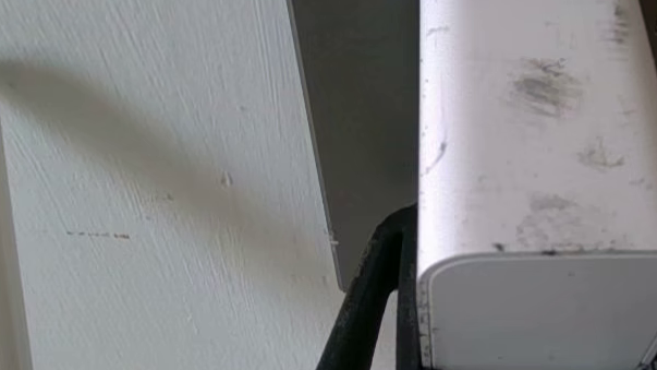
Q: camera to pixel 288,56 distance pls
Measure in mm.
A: The camera is 130 mm from pixel 288,56.
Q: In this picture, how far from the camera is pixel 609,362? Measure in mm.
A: I'd say 86 mm.
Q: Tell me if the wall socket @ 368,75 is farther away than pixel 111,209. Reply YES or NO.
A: NO
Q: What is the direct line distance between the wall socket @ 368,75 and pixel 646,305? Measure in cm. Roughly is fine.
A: Just about 6 cm.
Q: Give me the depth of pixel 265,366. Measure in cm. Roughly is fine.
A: I'd say 18 cm.
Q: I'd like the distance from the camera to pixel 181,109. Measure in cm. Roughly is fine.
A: Roughly 14 cm.
